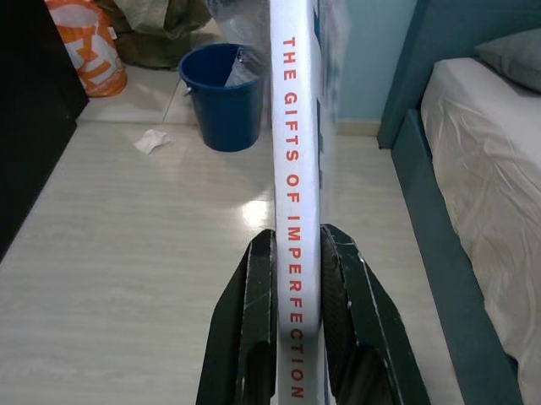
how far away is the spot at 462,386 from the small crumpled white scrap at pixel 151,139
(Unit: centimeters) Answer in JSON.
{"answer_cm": 116.4}
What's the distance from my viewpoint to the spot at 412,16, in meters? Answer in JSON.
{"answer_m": 0.973}
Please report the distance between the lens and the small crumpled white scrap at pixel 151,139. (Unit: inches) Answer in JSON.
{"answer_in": 49.3}
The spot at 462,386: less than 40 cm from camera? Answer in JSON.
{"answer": false}
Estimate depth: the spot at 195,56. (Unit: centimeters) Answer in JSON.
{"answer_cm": 114.1}
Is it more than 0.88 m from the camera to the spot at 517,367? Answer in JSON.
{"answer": false}
